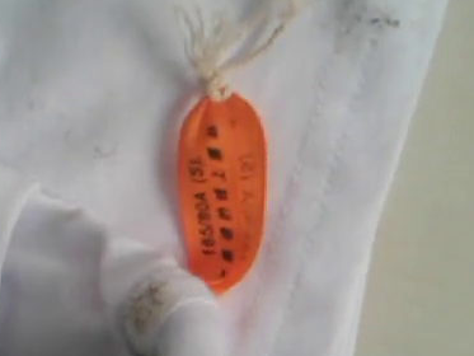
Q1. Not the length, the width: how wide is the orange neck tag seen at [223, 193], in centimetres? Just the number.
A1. 1.9

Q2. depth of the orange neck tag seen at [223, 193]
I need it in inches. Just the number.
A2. 5.3

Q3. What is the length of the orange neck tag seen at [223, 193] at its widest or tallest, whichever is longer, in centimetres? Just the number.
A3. 4.5

